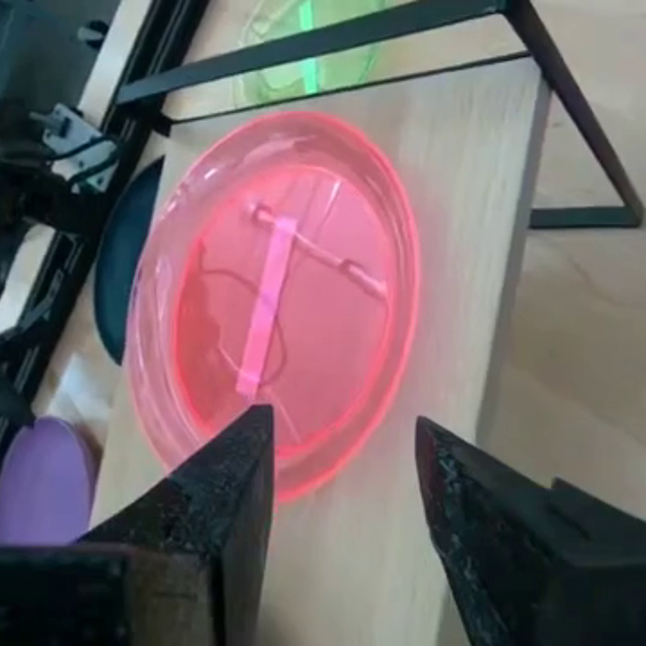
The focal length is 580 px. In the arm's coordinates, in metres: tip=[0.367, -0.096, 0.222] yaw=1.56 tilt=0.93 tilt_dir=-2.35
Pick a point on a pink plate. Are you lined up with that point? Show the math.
Pink plate: pixel (282, 300)
Spot straight below the gripper: (638, 449)
Offset right in the picture: about -0.089 m
Offset up in the picture: about 0.058 m
Picture right, in the arm's axes = (cos(yaw), sin(yaw)) = (cos(1.56), sin(1.56)) = (0.011, 1.000)
Picture up, in the arm's axes = (-sin(yaw), cos(yaw)) = (-1.000, 0.011)
Move = offset right * picture right + offset up * picture up = -0.089 * (0.011, 1.000) + 0.058 * (-1.000, 0.011) = (-0.059, -0.088) m
Goal = tip + move = (0.367, -0.096) + (-0.059, -0.088) = (0.308, -0.184) m
Length of the move = sqrt((-0.059)^2 + (-0.088)^2) = 0.106 m
Lined up (within 0.02 m)? 0.106 >= 0.02, so no
